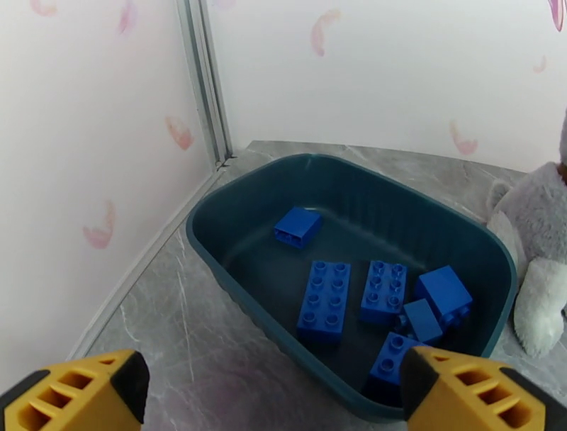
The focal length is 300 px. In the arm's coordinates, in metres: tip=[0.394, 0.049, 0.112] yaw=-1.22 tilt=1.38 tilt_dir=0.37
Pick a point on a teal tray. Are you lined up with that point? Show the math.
Teal tray: pixel (233, 212)
Spot straight below the gripper: (293, 427)
Error right in the picture ≈ -0.046 m
Error up in the picture ≈ 0.181 m
Picture right, in the arm's axes = (cos(yaw), sin(yaw)) = (cos(-1.22), sin(-1.22)) = (0.344, -0.939)
Picture up, in the arm's axes = (-sin(yaw), cos(yaw)) = (0.939, 0.344)
Move = error right * picture right + error up * picture up = -0.046 * (0.344, -0.939) + 0.181 * (0.939, 0.344) = (0.154, 0.105) m
Target = tip + move = (0.394, 0.049) + (0.154, 0.105) = (0.548, 0.154) m
Length of the move = sqrt(0.154^2 + 0.105^2) = 0.186 m
Lined up (within 0.02 m)? 0.186 >= 0.02, so no
